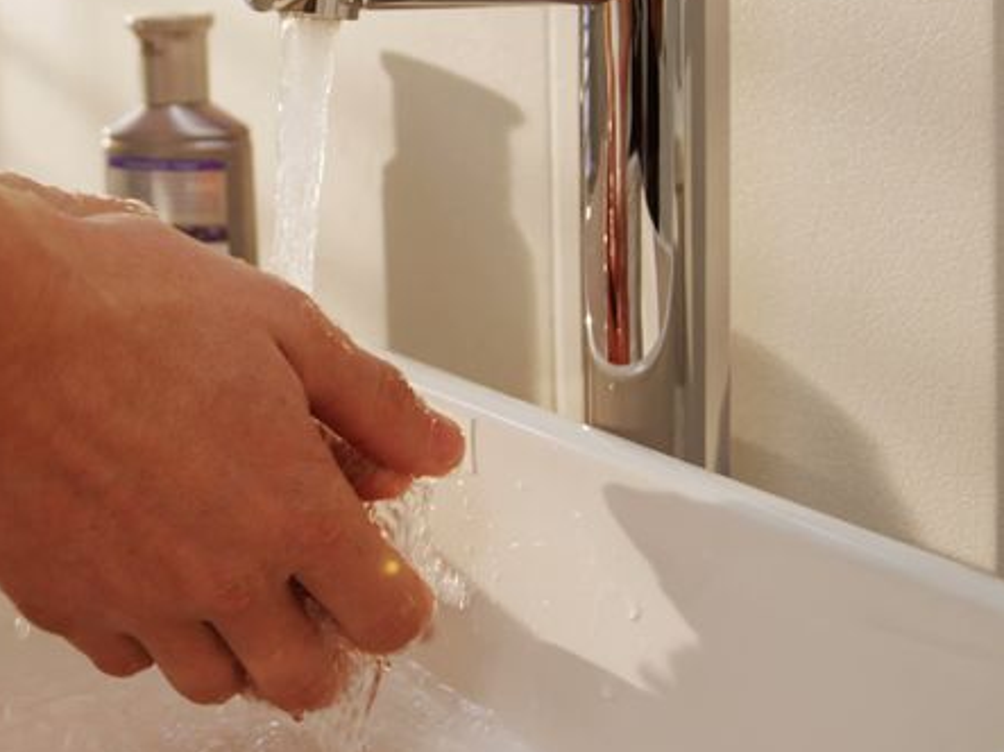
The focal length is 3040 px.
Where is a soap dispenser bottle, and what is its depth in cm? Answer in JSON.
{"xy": [184, 141], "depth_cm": 139.1}
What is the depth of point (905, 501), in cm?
110.6
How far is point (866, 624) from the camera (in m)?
0.953
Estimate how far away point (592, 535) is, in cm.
107.9
